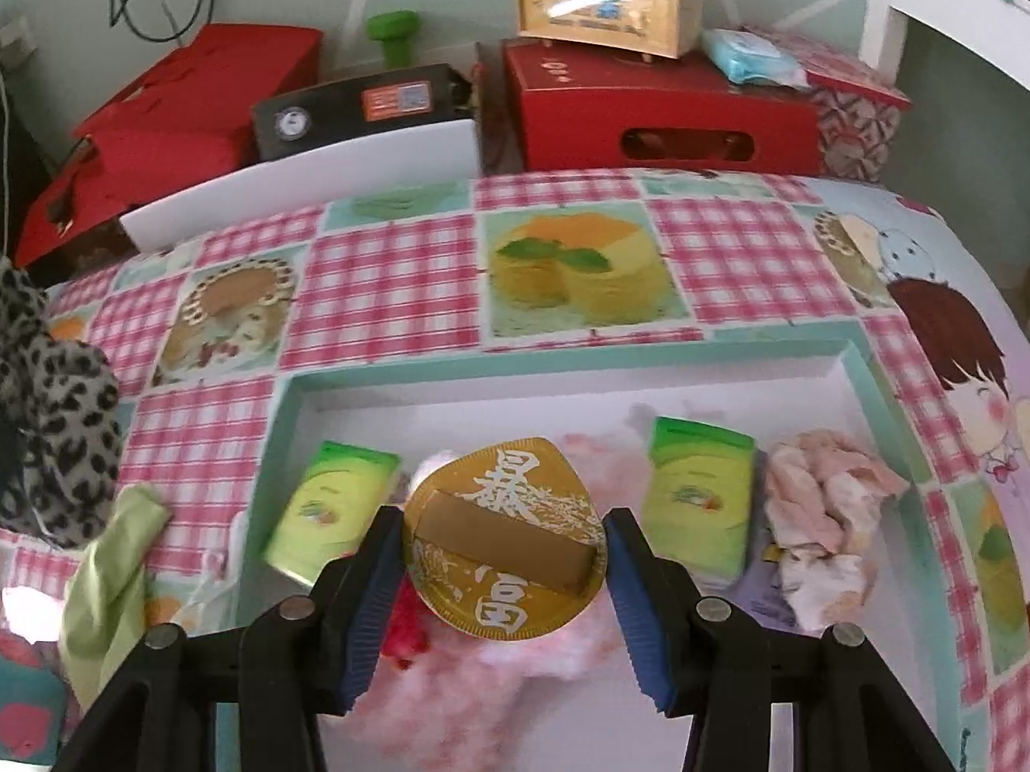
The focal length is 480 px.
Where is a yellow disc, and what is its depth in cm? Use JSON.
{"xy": [522, 480], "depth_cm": 11.6}
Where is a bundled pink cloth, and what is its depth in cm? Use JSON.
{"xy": [828, 487], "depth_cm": 14.8}
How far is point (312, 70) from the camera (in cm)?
47.6
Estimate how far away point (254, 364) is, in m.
0.268
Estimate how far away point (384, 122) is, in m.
0.358
